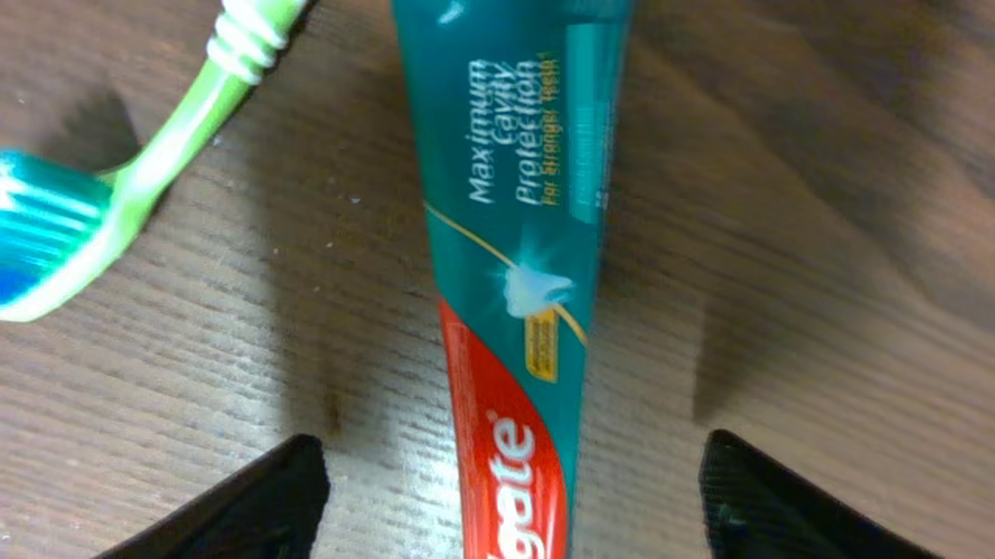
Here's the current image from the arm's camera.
Facing the camera, which way do I nudge the toothpaste tube at (513, 61) so it gets nearer the green toothbrush at (73, 215), my right or left?
A) right
B) left
Answer: A) right
After turning the printed photo 180 degrees, which side of the green toothbrush at (73, 215) is the toothpaste tube at (513, 61) on, left or right?
A) right
B) left
Answer: B) left
